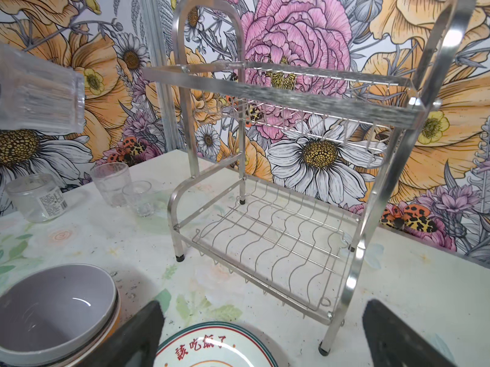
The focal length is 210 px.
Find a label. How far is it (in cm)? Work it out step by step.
Pixel: (53, 204)
Edges: (47, 192), (58, 215)
Apparent size = sqrt((58 - 47)^2 + (215 - 192)^2) = 25 px
Real size: about 5.8 cm
Depth = focal length * real size / apparent size = 210 * 5.8 / 25 = 48.7 cm
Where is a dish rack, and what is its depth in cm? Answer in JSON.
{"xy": [265, 230], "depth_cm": 51.4}
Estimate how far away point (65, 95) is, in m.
0.226
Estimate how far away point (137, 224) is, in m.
0.511
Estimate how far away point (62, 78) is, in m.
0.221
